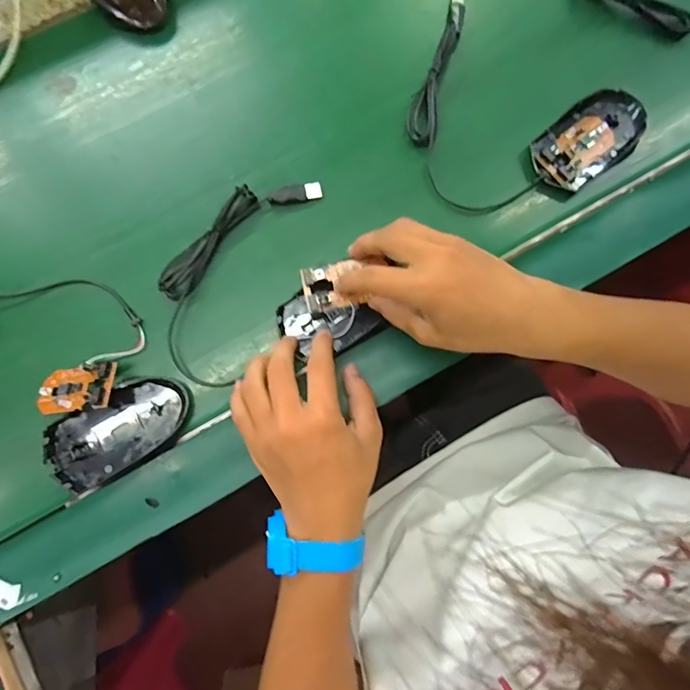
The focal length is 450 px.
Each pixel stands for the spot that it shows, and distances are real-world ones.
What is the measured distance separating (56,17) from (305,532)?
0.505 metres

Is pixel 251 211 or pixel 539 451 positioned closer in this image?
pixel 251 211

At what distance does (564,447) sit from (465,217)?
0.266 metres

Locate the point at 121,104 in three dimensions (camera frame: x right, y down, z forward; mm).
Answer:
(-204, -219, 394)

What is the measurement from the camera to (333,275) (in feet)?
1.157

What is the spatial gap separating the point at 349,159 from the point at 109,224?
0.237 metres

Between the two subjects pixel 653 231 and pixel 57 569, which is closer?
pixel 57 569

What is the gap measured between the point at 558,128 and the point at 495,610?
0.435m

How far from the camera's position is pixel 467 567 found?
429 millimetres

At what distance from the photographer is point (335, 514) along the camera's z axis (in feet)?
1.006

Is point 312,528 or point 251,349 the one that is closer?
point 312,528

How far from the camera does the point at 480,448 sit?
482 mm

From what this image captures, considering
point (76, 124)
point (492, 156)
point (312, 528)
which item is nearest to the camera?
point (312, 528)

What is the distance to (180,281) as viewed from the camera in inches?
14.52

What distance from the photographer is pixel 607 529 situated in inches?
15.22

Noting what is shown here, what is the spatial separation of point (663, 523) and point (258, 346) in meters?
0.342

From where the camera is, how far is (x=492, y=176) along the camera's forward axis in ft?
1.934

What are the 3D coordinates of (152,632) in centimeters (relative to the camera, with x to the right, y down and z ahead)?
(-43.5, 64.6, 103.1)

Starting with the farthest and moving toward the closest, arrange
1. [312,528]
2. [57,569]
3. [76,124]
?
[76,124] > [57,569] > [312,528]

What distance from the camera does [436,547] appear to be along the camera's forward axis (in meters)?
0.444

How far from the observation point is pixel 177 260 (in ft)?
1.214

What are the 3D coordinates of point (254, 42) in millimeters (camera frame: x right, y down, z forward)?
(-86, -285, 407)

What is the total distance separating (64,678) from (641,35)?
80.5 centimetres
